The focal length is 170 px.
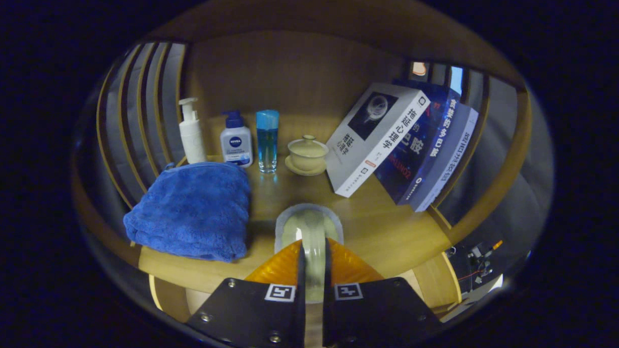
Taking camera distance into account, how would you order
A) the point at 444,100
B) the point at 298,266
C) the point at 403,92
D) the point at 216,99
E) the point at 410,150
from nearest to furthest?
1. the point at 298,266
2. the point at 444,100
3. the point at 403,92
4. the point at 410,150
5. the point at 216,99

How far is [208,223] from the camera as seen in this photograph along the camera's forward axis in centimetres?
15.1

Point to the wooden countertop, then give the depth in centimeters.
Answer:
[388, 228], 23.7 centimeters

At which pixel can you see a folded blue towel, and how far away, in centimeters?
[192, 210], 16.0 centimeters

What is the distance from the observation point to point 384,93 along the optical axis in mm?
251

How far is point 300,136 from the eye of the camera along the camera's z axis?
15.02 inches

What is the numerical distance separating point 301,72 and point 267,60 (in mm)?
79

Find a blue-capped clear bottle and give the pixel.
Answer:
(267,140)

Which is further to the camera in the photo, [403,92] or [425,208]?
[425,208]

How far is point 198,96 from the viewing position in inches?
10.51

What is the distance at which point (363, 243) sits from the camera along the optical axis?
211 mm

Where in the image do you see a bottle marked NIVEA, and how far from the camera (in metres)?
[236,140], 0.293 metres

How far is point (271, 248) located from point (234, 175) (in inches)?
5.27

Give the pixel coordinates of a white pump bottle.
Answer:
(191, 132)

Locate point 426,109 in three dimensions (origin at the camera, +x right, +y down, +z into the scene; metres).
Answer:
(0.184, -0.121, 0.194)

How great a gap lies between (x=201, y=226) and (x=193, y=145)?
213 mm

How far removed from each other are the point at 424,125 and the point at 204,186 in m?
0.349

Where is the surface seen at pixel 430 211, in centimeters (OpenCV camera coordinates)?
(24.4, 8.6, 26.3)

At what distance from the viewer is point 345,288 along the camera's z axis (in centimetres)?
5.9

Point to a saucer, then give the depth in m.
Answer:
(294, 168), 0.325 m

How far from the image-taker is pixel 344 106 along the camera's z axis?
1.132 feet

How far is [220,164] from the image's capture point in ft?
0.814

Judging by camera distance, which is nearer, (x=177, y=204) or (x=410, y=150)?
(x=177, y=204)
